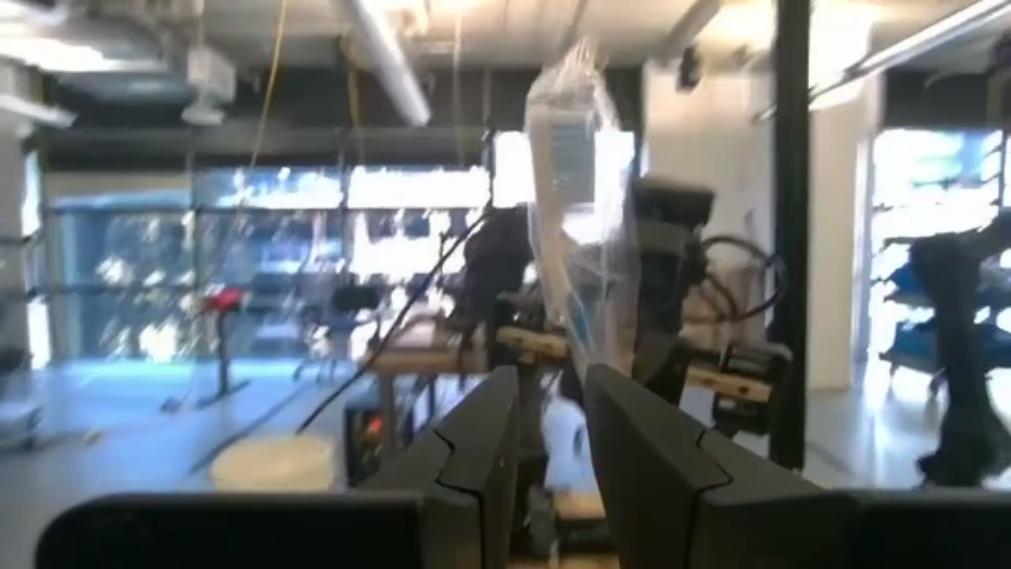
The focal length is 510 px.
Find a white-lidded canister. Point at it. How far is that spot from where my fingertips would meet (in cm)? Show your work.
Where the fingertips would meet: pixel (556, 378), depth: about 11.0 cm
White-lidded canister: pixel (275, 463), depth: about 44.2 cm
Ahead = object depth - fingertip depth = 44.2 - 11.0 = 33.2 cm
Right of the fingertips: about -21.3 cm
Down from the fingertips: about 13.3 cm
Total distance = sqrt(ahead^2 + right^2 + down^2) = sqrt(33.2^2 + (-21.3)^2 + 13.3^2) = 41.6 cm
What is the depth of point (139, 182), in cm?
462.4
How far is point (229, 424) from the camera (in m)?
3.631
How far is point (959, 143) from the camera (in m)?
4.271
